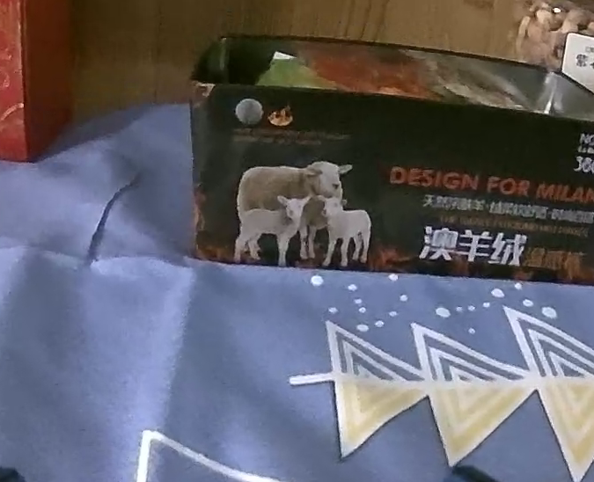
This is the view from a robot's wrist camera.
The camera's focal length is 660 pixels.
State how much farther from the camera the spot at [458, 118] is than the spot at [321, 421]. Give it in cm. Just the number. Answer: 4.9
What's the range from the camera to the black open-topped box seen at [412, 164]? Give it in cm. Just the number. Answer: 26.8
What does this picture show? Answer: A dark open box with printed sides sits on a blue cloth, with part of a red object at the left and some other items partly visible behind it.
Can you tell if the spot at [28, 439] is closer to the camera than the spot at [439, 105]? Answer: yes
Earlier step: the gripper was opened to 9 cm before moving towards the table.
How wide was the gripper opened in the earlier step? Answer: 9 cm
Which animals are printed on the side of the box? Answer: Sheep are printed on it, a larger one with smaller lambs.
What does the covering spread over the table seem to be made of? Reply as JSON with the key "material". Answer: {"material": "fabric"}
